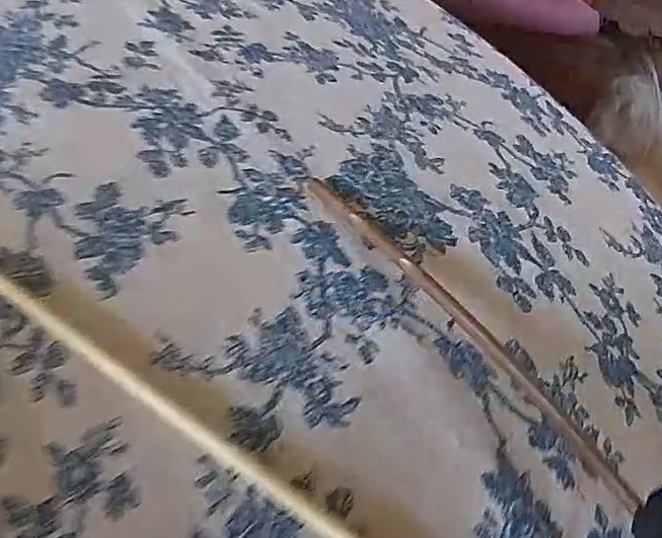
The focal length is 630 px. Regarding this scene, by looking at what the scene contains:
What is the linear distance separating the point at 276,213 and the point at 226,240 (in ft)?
0.086

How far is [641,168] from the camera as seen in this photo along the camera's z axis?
1606 mm

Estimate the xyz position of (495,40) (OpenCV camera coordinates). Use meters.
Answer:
(0.271, -0.365, 0.920)

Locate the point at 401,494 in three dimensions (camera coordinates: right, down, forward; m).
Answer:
(0.022, 0.064, 0.173)

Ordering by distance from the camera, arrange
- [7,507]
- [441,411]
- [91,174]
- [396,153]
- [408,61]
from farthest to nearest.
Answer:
[408,61] → [396,153] → [91,174] → [441,411] → [7,507]

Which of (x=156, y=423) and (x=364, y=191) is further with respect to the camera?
(x=364, y=191)

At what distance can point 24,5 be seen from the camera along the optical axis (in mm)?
334

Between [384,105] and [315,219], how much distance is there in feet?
0.364

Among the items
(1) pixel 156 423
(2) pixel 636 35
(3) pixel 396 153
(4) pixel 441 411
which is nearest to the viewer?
(1) pixel 156 423

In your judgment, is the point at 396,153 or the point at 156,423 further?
the point at 396,153

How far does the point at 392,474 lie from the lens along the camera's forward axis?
17.6cm

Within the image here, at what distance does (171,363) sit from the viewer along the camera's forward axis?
0.182m

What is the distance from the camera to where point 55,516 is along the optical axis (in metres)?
0.139

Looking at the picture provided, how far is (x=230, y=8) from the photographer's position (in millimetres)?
373

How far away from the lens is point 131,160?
9.58 inches

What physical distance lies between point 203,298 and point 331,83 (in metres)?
0.171

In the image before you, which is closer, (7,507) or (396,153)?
(7,507)

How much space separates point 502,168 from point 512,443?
16.1 cm

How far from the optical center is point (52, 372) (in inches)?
6.63

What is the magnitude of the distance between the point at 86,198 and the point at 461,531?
0.576 feet

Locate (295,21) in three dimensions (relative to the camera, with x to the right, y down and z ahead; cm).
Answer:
(-1.5, -15.9, 37.9)

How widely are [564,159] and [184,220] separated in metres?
0.230

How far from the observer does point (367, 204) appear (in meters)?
0.259
